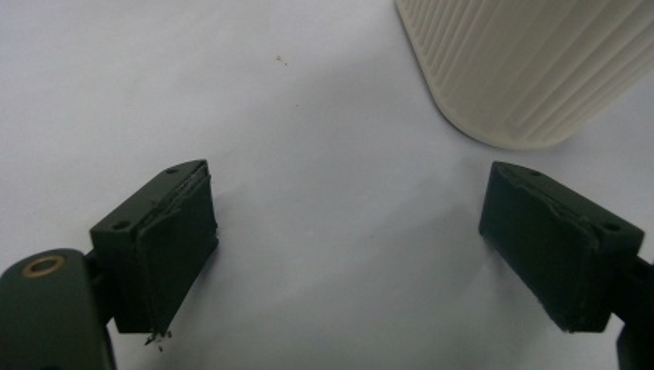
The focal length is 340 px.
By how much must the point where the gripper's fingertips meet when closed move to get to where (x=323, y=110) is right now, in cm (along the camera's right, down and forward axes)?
(-1.1, -2.9, 0.9)

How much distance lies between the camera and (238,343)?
3.55 inches

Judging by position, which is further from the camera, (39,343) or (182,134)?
(182,134)

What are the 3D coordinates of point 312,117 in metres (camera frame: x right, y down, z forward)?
(-0.005, -0.024, 0.120)

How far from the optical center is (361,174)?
11.1 cm

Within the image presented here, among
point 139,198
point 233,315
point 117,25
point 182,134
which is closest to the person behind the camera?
point 139,198

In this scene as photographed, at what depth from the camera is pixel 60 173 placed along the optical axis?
10.9 centimetres

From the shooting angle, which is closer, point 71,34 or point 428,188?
point 428,188

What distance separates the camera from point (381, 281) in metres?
0.097

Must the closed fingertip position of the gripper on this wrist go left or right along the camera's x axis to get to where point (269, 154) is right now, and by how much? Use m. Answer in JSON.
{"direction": "left", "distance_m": 0.029}

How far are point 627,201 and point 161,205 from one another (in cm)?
13.8

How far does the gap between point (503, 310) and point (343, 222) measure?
5.2 cm

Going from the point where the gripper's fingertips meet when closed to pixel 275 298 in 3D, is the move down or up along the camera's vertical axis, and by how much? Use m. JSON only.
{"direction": "down", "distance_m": 0.030}

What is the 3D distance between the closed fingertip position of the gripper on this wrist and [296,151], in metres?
0.024

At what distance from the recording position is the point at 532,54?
83 millimetres

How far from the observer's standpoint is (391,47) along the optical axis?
0.134 meters

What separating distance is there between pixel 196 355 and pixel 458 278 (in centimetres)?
7.6

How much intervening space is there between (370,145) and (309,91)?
0.031 meters

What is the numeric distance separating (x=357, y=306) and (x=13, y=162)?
0.398 feet

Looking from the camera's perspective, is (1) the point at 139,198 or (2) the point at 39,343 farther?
(1) the point at 139,198

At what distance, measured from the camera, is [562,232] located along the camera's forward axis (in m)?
0.065

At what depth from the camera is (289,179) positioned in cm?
11.0

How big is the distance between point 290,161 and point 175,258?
0.051 m

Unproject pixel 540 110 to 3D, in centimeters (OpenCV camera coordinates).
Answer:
(6.2, -2.2, 9.7)

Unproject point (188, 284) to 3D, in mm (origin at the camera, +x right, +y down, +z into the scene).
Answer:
(-32, 23, 78)

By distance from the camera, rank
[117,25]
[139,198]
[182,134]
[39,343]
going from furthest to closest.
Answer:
[117,25] > [182,134] > [139,198] > [39,343]

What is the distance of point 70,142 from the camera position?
0.114 m
